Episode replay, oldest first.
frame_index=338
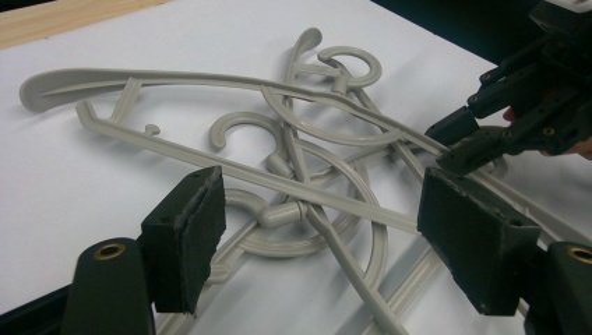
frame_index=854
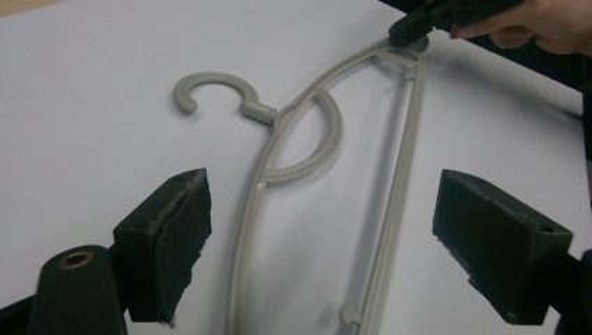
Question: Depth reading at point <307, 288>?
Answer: roughly 0.165 m

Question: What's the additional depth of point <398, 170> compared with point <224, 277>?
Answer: roughly 0.075 m

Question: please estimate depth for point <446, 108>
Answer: roughly 0.304 m

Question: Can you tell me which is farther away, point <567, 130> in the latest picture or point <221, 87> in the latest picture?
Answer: point <567, 130> in the latest picture

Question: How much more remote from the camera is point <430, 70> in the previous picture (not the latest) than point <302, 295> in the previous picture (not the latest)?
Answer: roughly 0.194 m

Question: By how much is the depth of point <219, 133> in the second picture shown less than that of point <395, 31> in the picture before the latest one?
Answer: 0.201 m

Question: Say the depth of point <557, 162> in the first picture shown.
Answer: roughly 0.313 m

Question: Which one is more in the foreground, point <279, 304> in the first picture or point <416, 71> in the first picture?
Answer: point <279, 304> in the first picture

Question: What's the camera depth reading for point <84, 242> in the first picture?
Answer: roughly 0.176 m

